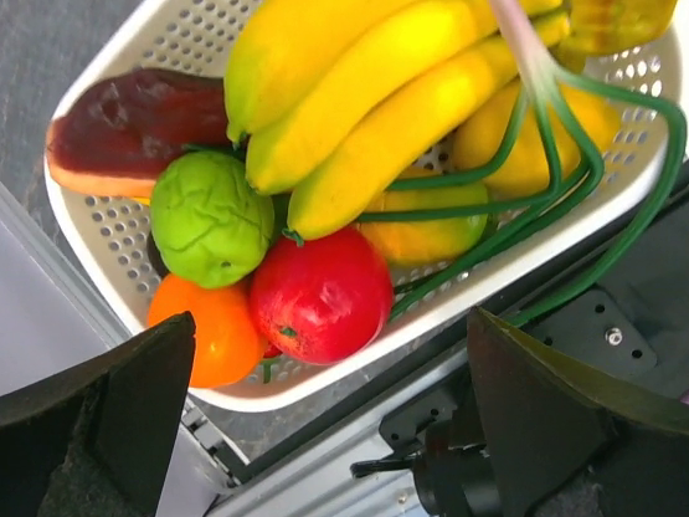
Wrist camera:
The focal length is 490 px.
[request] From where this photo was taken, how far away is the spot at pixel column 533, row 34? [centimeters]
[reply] Roughly 21.5 centimeters from the viewpoint.
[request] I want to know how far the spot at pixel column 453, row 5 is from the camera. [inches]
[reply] Its depth is about 8.8 inches.
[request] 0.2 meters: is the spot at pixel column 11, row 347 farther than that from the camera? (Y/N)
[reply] Y
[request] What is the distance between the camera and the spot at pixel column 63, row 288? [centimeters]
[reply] It's about 47.7 centimeters away.
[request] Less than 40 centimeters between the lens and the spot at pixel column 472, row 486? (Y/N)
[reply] Y
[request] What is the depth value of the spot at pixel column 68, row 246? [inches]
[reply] Its depth is about 17.0 inches.
